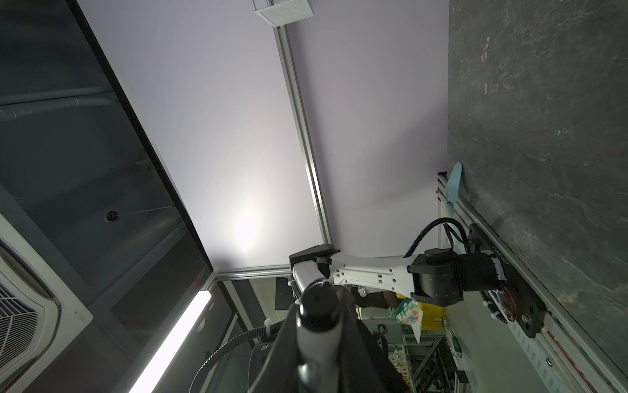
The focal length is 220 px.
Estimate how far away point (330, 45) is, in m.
0.564
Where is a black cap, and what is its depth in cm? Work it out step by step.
Pixel: (319, 311)
Opposite edges: (299, 315), (338, 302)
Size in pixels = √((338 - 299)² + (315 - 302)²) = 41 px
True size ≈ 1.2 cm
Distance from the camera = focal length · true size / size in pixels = 220 · 1.2 / 41 = 6.4 cm
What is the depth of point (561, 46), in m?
0.229
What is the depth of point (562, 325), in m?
0.282
